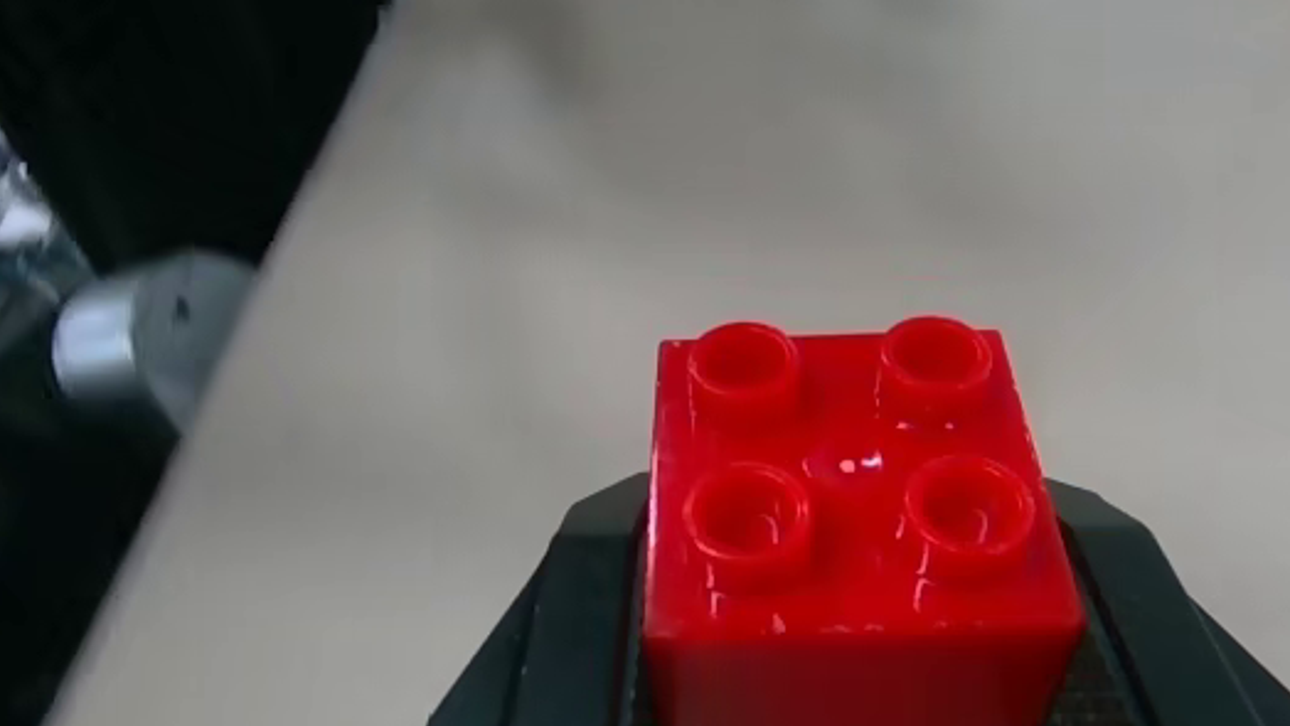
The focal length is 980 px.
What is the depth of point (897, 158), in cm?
18.1
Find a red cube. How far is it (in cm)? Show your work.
Position in the image: (862, 621)
Opposite edges: (647, 580), (1070, 571)
Apparent span = √((1070 - 647)² + (580 - 571)²) = 423 px
Real span ≈ 3.0 cm
Depth = focal length · real span / apparent span = 980 · 3.0 / 423 = 7.0 cm
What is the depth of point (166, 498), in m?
0.141
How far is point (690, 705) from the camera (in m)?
0.072
